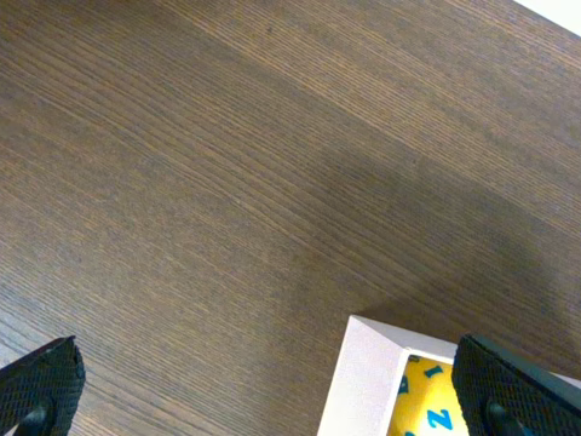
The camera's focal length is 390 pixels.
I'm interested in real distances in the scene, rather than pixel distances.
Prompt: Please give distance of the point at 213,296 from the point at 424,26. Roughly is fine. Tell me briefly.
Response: About 0.27 metres, straight-line.

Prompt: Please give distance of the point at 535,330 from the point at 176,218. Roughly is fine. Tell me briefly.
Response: About 0.28 metres, straight-line.

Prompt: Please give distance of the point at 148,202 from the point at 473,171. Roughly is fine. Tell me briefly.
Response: About 0.25 metres, straight-line.

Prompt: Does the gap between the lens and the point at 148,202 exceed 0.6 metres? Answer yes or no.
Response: No.

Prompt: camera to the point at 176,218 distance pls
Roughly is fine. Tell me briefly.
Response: About 0.28 metres from the camera.

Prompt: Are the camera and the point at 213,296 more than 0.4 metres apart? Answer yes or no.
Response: No.

